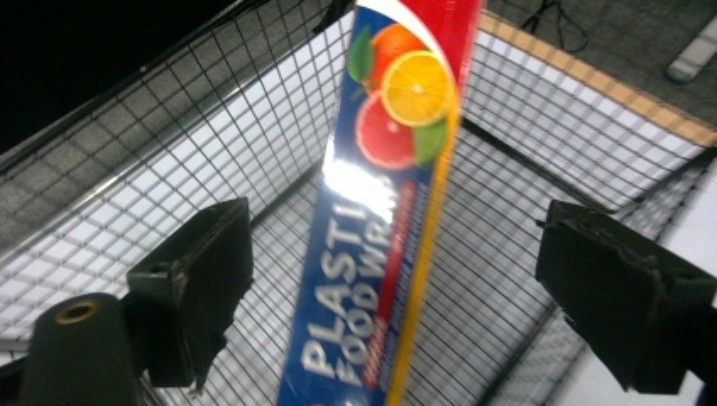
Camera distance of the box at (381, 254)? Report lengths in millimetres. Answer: ~151 millimetres.
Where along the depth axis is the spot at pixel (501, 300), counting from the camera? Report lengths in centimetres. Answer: ~25.6 centimetres.
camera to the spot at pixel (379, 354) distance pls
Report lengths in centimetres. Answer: ~14.9 centimetres.
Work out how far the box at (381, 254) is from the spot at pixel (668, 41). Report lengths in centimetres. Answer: ~146.9 centimetres.
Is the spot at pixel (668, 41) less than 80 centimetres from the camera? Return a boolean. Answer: False
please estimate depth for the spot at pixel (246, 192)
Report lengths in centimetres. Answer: ~30.8 centimetres.
